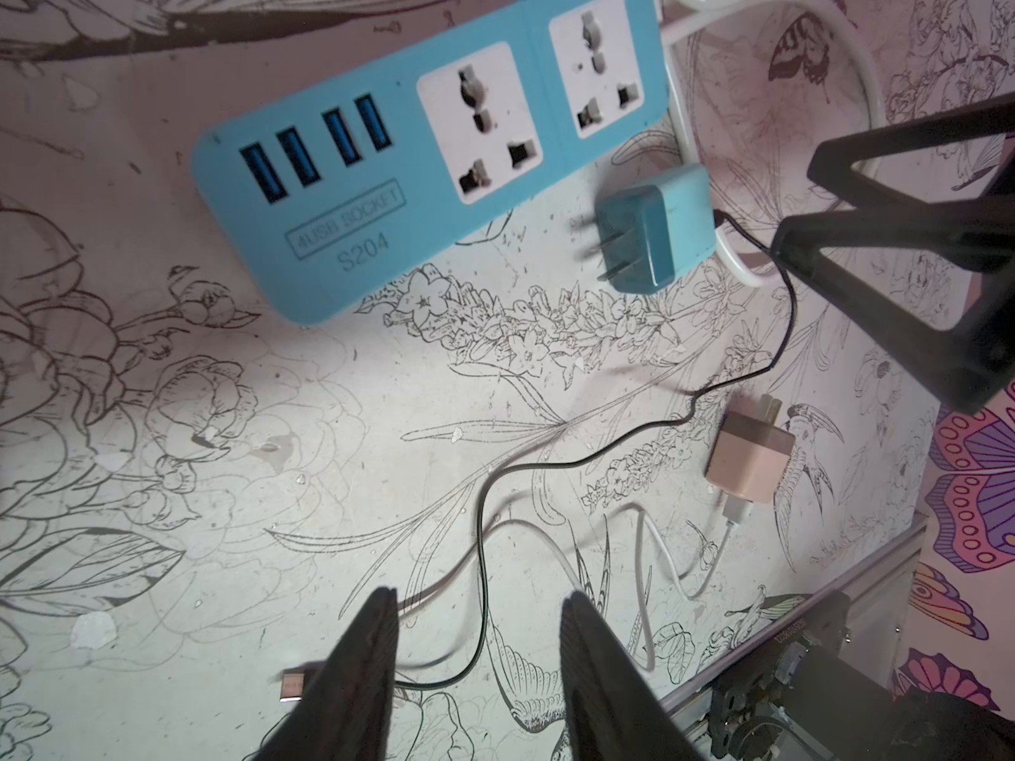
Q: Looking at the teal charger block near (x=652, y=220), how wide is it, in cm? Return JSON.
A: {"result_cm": 5}
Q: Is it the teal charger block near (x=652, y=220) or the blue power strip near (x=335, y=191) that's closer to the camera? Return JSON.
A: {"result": "blue power strip"}
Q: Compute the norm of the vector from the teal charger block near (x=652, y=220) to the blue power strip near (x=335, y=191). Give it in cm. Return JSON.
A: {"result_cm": 13}
